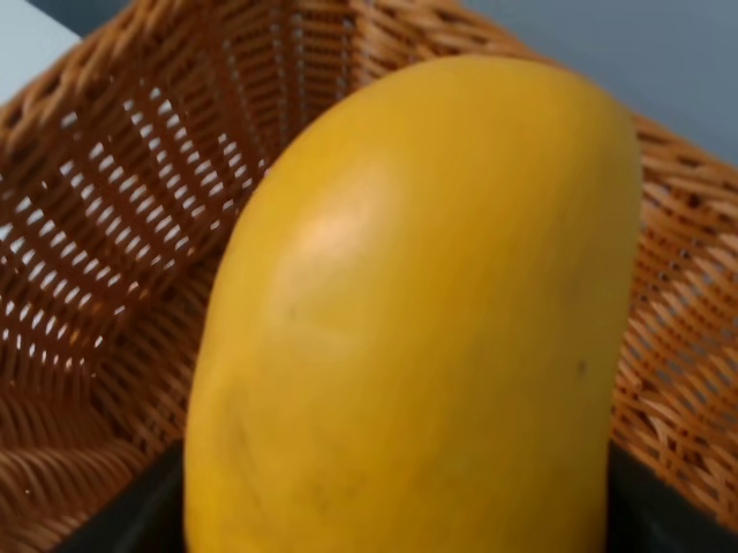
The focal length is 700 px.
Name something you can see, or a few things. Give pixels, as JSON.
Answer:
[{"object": "mango", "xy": [415, 312]}]

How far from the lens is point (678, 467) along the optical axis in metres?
0.260
